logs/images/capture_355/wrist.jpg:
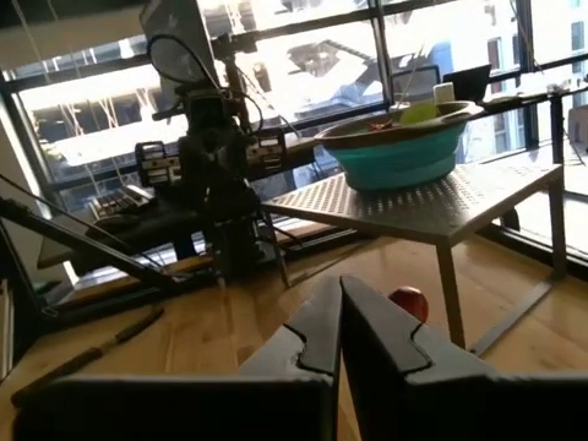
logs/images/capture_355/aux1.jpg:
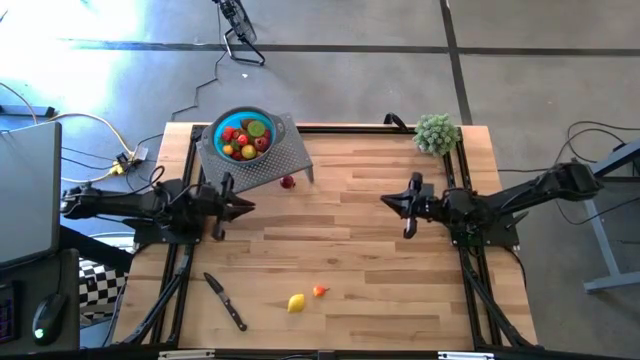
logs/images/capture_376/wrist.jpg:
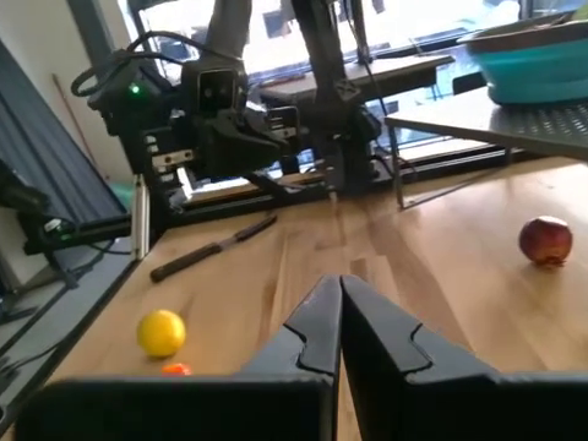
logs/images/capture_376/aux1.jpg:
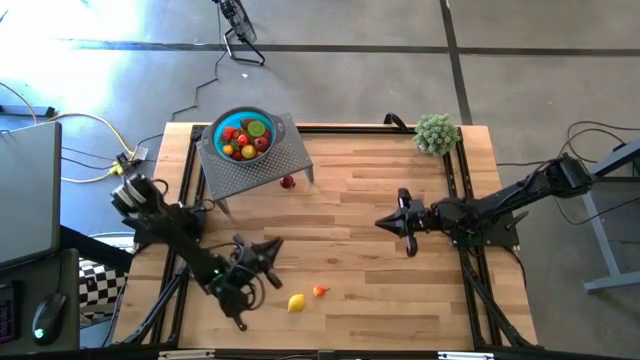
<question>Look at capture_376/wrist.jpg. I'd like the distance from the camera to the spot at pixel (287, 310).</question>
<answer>That's 42 cm.</answer>
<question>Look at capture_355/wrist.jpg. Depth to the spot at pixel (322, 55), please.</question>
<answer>It's roughly 332 cm from the lens.</answer>
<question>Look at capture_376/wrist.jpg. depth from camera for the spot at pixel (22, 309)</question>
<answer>Close to 255 cm.</answer>
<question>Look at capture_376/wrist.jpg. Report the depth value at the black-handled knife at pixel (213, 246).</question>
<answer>It's about 59 cm away.</answer>
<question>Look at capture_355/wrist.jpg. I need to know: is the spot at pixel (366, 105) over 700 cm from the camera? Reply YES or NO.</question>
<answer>NO</answer>
